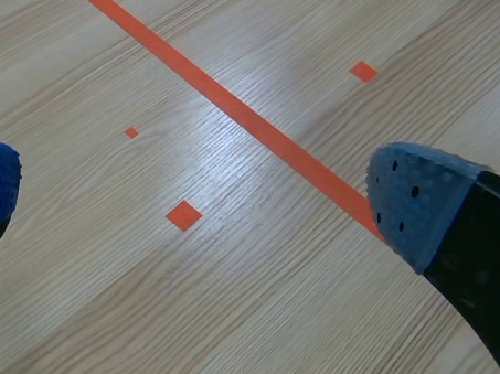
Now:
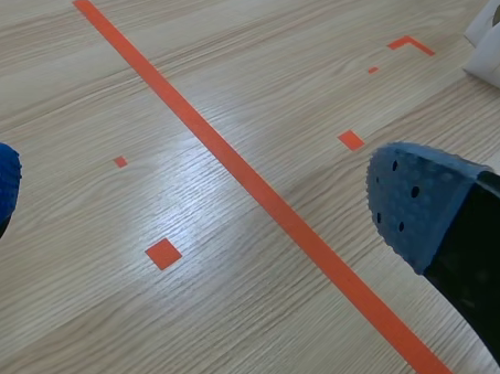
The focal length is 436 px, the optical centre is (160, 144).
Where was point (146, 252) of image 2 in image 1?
[166, 216]
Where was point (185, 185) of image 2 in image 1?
[198, 145]
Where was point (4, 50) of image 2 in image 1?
[5, 40]
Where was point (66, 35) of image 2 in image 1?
[62, 15]
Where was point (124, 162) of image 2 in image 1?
[135, 133]
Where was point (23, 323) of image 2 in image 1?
[61, 298]
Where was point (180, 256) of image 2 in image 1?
[200, 215]
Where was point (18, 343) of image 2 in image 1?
[59, 317]
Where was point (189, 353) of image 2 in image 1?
[219, 306]
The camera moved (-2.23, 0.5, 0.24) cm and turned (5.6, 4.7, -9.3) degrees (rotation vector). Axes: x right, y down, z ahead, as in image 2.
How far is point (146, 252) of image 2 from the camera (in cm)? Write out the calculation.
Same point in image 1: (166, 216)
Lens distortion: small
Without the rotation = (166, 216) rotated by (-5.6, -4.7, 9.3) degrees = (115, 258)
Parallax in x = 115 - 146 = -31 px
Pixels from centre = 115 - 160 = -45 px
Depth = (focal length * move right - pixels from centre * move ahead) / parallax = (436 * (-2.23) - (-45) * 0.24) / (-31) = (-972.28 - (-10.8)) / (-31) = -961.48 / (-31) = 31.0 cm
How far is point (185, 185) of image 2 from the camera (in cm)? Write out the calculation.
Same point in image 1: (198, 145)
Lens distortion: small
Without the rotation = (198, 145) rotated by (-5.6, -4.7, 9.3) degrees = (158, 191)
Parallax in x = 158 - 185 = -27 px
Pixels from centre = 158 - 160 = -2 px
Depth = (focal length * move right - pixels from centre * move ahead) / parallax = (436 * (-2.23) - (-2) * 0.24) / (-27) = (-972.28 - (-0.48)) / (-27) = -971.8 / (-27) = 36.0 cm
